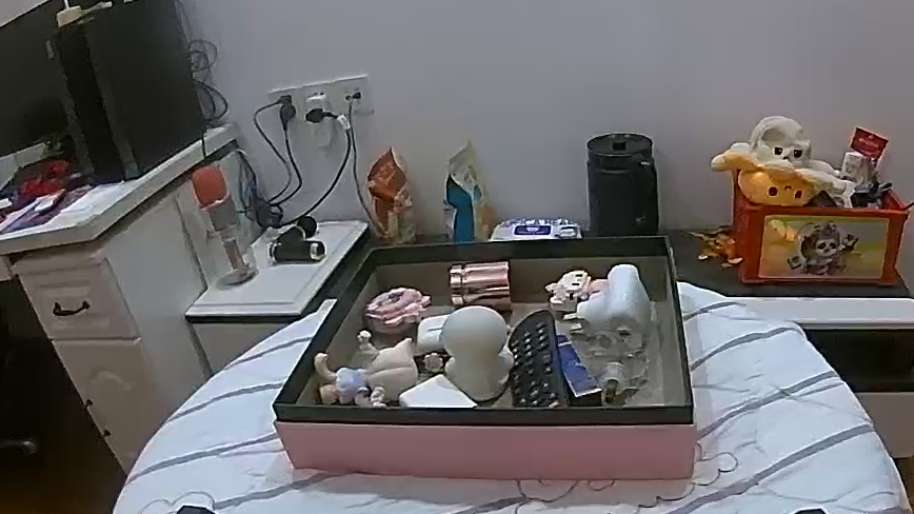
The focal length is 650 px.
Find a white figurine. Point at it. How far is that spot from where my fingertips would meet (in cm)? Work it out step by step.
Where the fingertips would meet: pixel (502, 510), depth ≈ 12.9 cm
White figurine: pixel (617, 315), depth ≈ 50.1 cm
Ahead = object depth - fingertip depth = 50.1 - 12.9 = 37.2 cm
Right of the fingertips ≈ 9.2 cm
Down from the fingertips ≈ -4.9 cm
Distance = sqrt(ahead^2 + right^2 + down^2) = sqrt(37.2^2 + 9.2^2 + (-4.9)^2) = 38.6 cm
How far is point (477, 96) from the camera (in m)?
1.328
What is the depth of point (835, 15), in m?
1.074
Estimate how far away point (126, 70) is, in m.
1.116
